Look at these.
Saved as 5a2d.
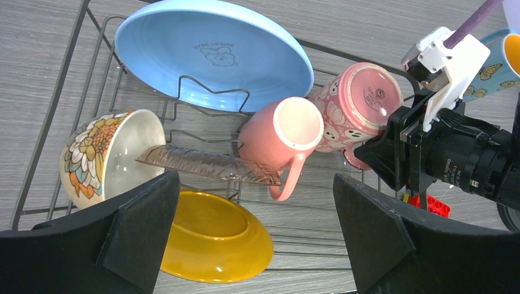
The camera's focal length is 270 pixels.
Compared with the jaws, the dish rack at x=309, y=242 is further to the right in the image.
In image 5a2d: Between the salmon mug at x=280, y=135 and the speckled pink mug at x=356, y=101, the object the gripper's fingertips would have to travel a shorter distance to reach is the salmon mug.
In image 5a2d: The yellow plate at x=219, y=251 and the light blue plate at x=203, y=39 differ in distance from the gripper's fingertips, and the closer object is the yellow plate.
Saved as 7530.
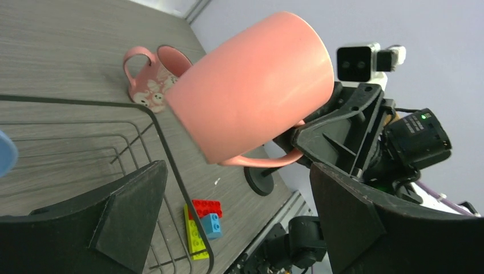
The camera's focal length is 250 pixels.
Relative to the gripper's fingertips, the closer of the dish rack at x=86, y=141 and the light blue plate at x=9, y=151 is the light blue plate.
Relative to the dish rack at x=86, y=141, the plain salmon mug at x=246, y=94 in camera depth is closer.
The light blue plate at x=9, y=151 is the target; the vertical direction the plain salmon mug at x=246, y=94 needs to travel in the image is down.
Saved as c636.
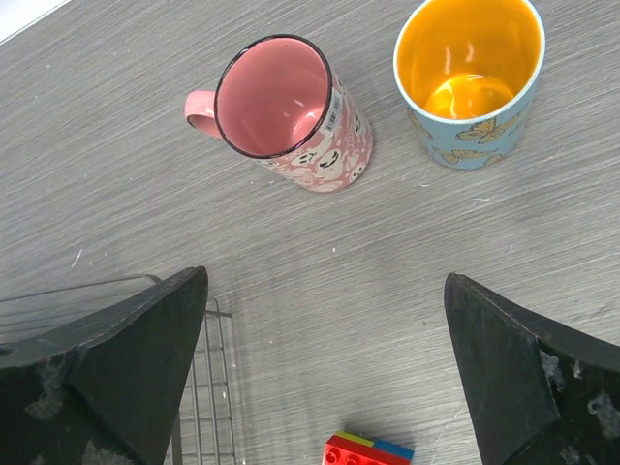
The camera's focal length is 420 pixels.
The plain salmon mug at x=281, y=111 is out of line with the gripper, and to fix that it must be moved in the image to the right.
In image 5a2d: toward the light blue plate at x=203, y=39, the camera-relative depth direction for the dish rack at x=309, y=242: closer
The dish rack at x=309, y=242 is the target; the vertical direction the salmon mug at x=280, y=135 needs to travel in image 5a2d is down.
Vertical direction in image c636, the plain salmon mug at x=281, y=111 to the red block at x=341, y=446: down.
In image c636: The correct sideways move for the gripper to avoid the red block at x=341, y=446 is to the left.
